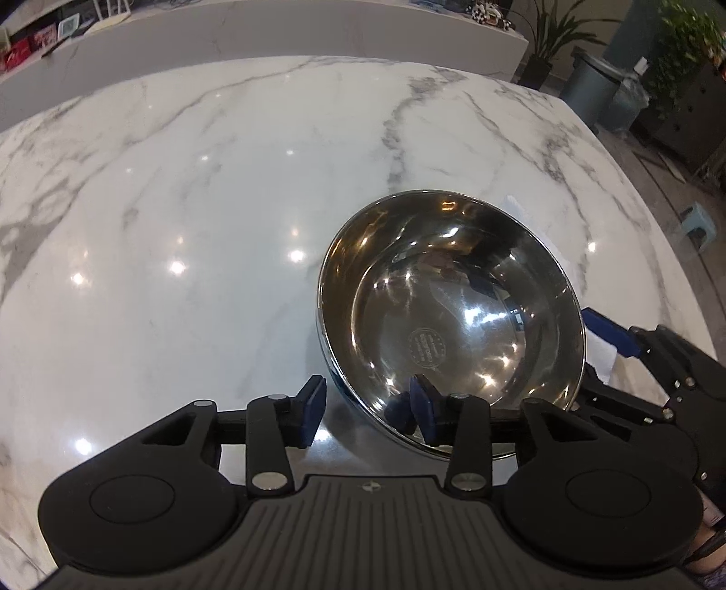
Compute the depth of the steel bowl at (448, 309) in camera coordinates. [cm] No need to be exact.
Answer: 17cm
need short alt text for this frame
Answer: Robot grippers tilting a shiny bowl on a marble-look tabletop
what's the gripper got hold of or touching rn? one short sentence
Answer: The near gripper's jaw is at the rim of a shiny metal bowl, and a second gripper is at its right side.
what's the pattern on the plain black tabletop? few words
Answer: It's not black, it's white with grey veining
